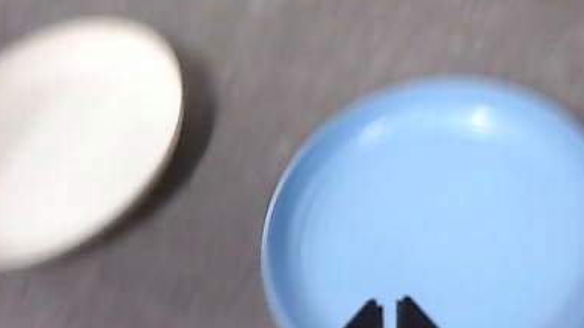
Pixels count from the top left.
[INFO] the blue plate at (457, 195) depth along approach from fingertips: 27 centimeters.
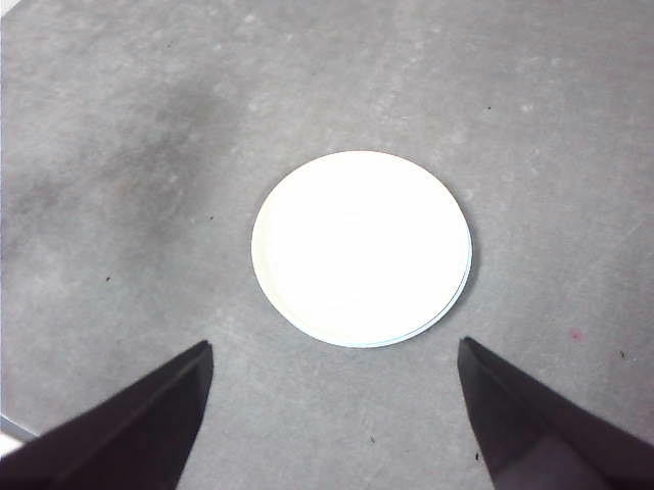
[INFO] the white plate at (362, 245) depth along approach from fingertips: 33 centimeters.
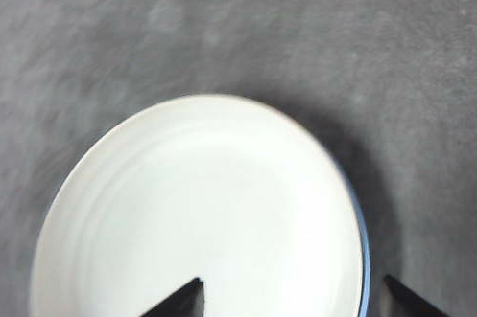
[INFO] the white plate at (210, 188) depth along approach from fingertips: 15 centimeters.
